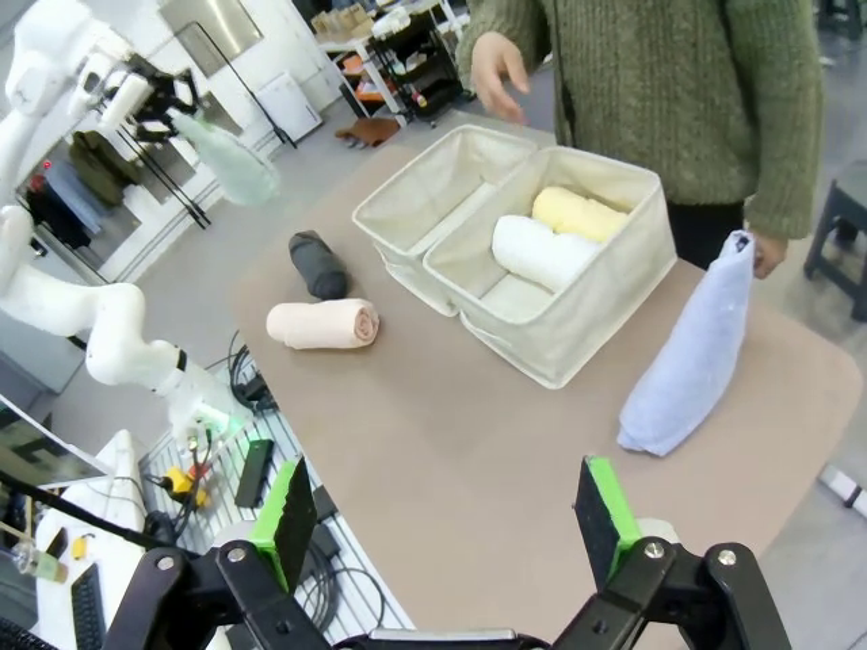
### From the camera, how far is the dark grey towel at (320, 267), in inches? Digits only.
35.1

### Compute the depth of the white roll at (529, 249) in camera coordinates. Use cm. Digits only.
68.0

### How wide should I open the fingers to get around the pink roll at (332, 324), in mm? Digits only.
75

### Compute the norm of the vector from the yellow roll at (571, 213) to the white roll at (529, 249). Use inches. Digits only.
3.4

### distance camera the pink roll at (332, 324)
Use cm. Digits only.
78.2

